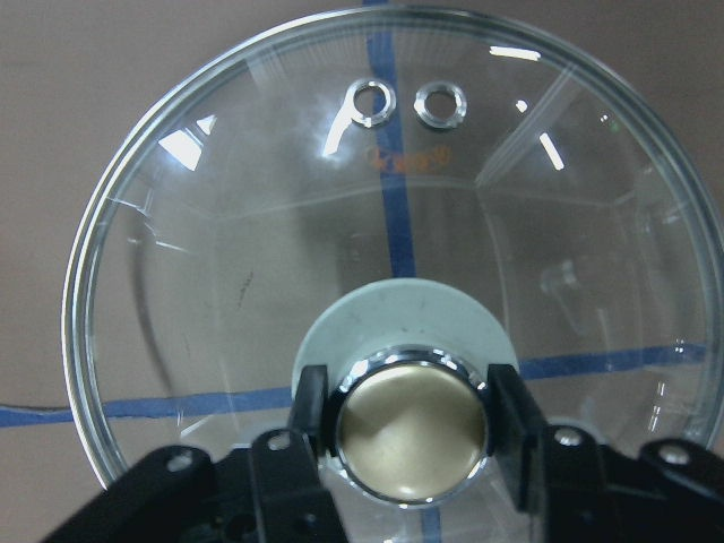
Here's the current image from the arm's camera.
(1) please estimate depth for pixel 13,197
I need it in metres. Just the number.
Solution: 0.225
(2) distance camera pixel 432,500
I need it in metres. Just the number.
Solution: 0.137
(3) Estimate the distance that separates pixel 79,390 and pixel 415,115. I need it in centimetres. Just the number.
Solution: 15.8
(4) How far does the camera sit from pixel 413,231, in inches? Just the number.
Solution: 8.8
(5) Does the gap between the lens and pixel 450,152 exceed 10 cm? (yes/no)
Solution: Yes.
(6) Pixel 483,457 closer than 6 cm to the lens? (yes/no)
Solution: No.
